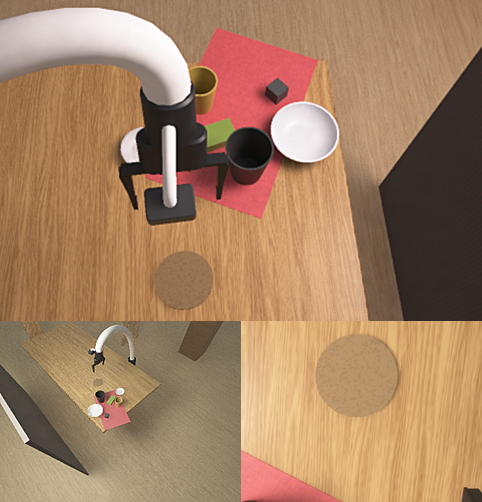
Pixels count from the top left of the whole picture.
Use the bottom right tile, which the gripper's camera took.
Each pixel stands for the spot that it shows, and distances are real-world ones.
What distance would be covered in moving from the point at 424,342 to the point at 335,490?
21.2 centimetres

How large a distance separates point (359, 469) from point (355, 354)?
141 millimetres

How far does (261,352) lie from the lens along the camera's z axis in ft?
1.060

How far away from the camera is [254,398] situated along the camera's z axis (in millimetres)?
329

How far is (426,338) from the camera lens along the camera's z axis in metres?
0.325

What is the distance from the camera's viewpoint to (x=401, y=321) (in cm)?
32.2

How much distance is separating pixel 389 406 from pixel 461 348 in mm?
109

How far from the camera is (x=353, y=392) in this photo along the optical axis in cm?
32.7

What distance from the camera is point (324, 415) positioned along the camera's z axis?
1.093ft

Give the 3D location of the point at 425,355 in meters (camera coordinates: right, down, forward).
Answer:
(0.077, -0.067, 0.327)

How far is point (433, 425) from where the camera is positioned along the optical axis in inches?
13.27

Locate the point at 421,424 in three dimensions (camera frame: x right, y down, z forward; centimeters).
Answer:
(7.4, 1.6, 33.7)

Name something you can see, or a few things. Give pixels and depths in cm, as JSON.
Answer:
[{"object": "coaster", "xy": [356, 376], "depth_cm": 32.4}]

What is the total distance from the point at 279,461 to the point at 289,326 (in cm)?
16.4

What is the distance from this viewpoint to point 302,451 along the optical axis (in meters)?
0.338
